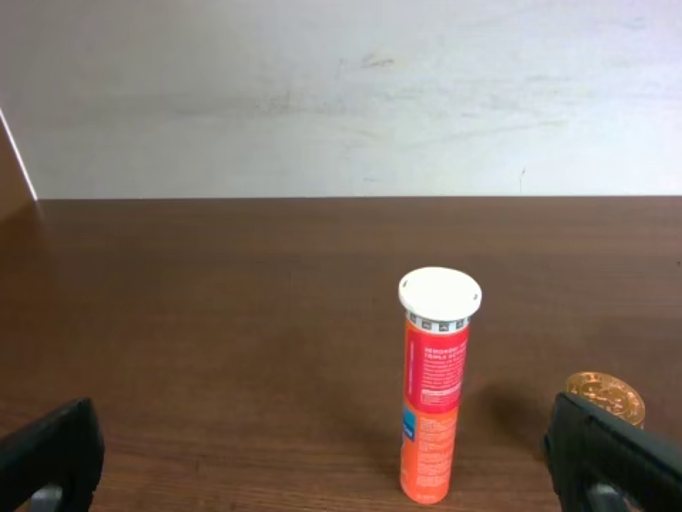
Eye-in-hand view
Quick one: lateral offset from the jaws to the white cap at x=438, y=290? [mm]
right 45
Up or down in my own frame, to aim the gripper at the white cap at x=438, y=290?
down
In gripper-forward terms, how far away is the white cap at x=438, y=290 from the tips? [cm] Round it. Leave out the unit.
9
